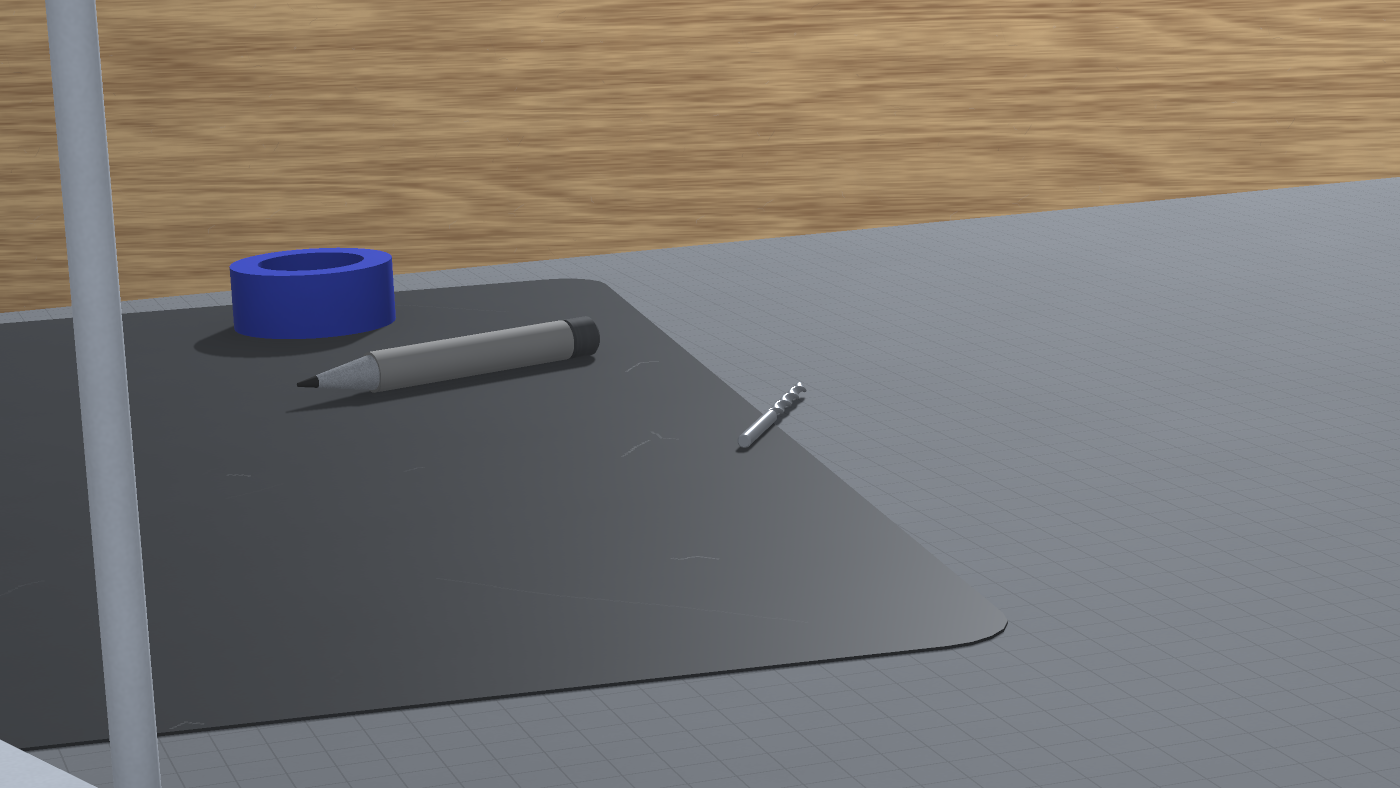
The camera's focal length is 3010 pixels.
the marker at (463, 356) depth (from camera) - 81.8cm
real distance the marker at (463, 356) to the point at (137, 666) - 39.6cm
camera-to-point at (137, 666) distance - 42.6cm
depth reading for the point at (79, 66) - 40.7cm
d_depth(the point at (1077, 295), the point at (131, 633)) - 48.4cm
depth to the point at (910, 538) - 64.1cm
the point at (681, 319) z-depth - 89.7cm
